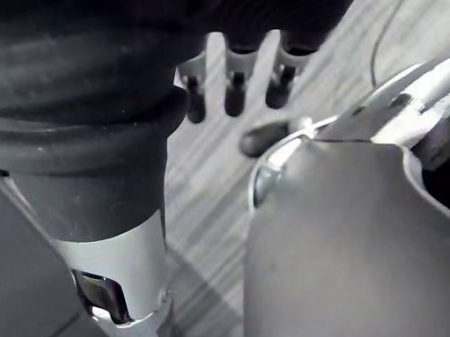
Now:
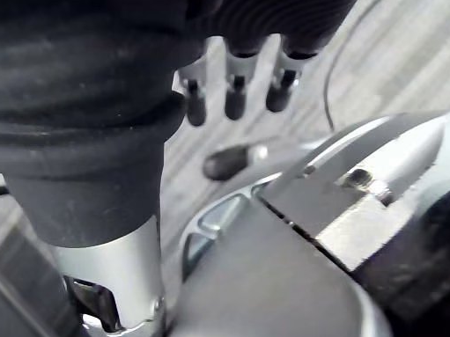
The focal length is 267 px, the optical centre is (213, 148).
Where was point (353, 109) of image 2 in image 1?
hidden
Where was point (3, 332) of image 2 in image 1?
[62, 289]
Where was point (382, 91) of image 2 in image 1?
hidden
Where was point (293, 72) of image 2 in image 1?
on the gripper
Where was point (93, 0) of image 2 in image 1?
on the gripper
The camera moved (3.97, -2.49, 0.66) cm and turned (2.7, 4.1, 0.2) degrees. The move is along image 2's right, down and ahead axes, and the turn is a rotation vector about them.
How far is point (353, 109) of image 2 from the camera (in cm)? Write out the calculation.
Same point in image 1: hidden, so can't triangulate
Depth by eye: about 51.6 cm
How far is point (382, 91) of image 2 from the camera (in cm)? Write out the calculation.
Same point in image 1: hidden, so can't triangulate
Depth by eye: about 50.5 cm
